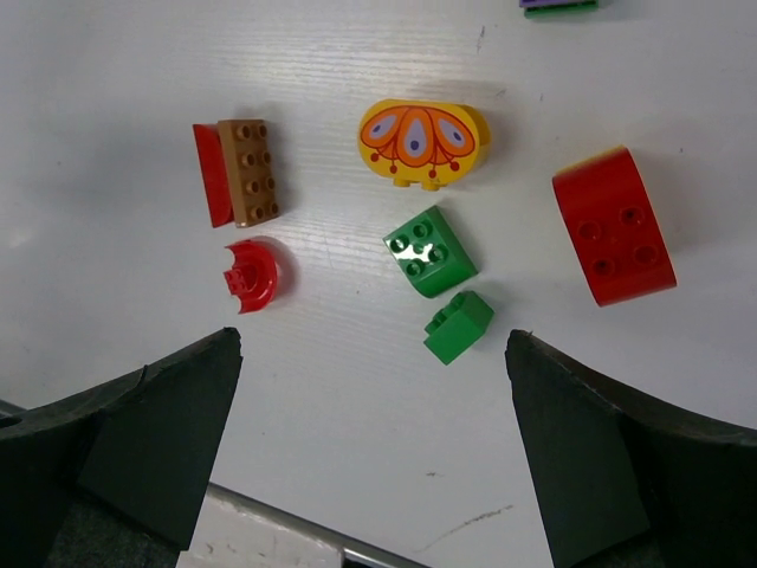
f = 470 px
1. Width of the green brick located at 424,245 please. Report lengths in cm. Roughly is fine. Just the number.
4
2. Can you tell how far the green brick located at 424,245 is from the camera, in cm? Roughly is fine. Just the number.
26
